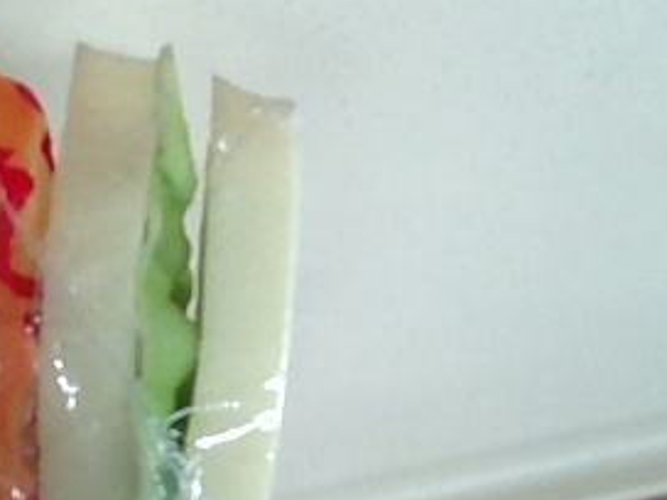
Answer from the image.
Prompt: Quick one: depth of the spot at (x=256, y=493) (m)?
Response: 0.112 metres

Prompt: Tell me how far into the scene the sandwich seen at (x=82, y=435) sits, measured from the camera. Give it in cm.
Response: 10.5 centimetres

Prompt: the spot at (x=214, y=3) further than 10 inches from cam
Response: No

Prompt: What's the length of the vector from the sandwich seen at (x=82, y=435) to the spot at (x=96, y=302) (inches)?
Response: 0.6 inches

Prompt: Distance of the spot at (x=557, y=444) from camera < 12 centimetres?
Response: No

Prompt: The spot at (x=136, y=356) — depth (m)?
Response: 0.110 metres

